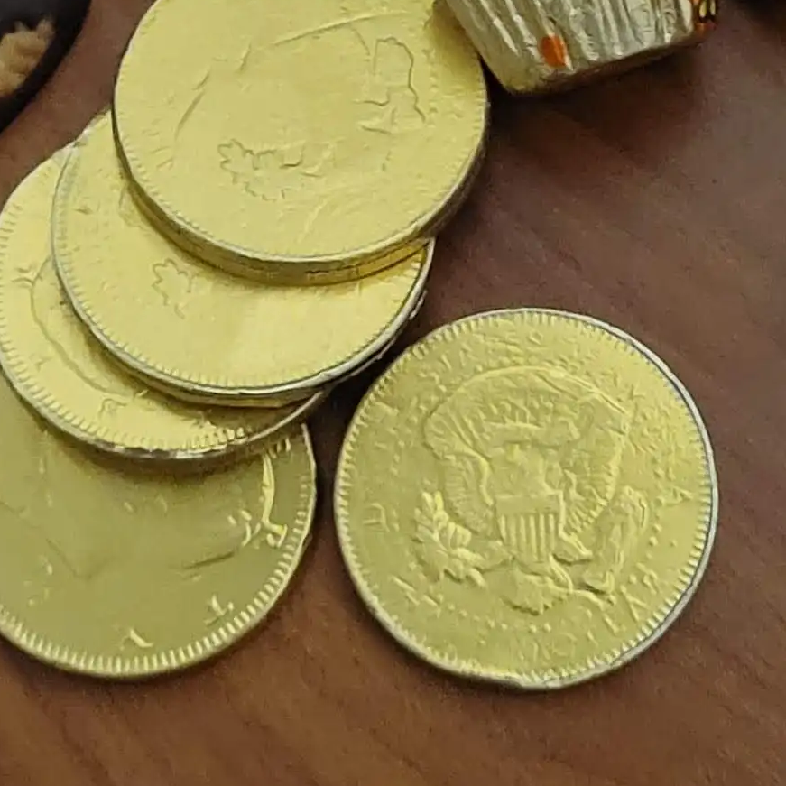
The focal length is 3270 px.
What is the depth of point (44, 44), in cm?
35.0
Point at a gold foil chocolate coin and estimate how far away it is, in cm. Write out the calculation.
Position in the image: (526, 499)
Edges: (337, 506), (712, 492)
Size in pixels = sqrt((712 - 337)**2 + (506 - 492)**2) = 375 px
True size ~ 3.8 cm
Distance from the camera = focal length * true size / size in pixels = 3270 * 3.8 / 375 = 33.1 cm
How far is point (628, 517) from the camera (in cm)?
33.4
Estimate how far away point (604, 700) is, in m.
0.33
